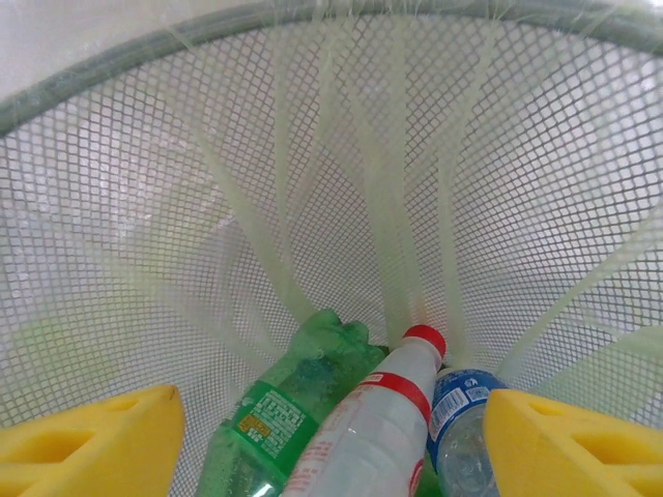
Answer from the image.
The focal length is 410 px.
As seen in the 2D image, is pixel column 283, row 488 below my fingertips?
Yes.
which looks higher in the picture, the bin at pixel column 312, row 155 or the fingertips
The bin at pixel column 312, row 155.
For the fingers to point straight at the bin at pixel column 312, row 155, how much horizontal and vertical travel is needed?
Left 10 mm; up 37 mm.
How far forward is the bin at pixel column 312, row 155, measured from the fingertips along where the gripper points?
Approx. 103 mm.
